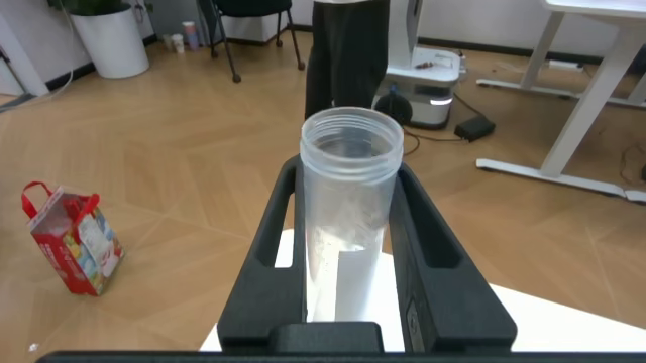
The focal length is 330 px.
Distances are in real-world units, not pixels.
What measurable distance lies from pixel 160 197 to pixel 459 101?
69.60 inches

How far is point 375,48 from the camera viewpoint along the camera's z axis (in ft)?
3.535

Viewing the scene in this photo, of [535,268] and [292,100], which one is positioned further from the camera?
[292,100]

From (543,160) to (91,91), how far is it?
8.835 ft

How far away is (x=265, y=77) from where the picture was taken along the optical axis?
2.286 metres

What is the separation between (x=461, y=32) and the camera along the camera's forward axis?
8.918 ft

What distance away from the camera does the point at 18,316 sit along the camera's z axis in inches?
38.00

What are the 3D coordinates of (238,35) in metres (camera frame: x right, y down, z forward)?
(-0.675, -1.239, 2.779)

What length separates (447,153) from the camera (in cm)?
160.5

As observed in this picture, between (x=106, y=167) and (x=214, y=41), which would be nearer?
(x=106, y=167)

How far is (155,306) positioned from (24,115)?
5.558ft

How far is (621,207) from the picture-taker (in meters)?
1.336

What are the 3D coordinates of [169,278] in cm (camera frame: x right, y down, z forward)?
(-49.2, 32.7, 107.5)

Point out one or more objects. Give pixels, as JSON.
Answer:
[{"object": "clear test tube", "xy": [348, 202]}]

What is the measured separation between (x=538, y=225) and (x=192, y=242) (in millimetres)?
1322

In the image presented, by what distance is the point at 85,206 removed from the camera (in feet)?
2.929

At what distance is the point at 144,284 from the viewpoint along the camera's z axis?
1.054m

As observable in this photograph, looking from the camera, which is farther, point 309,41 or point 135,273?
point 309,41
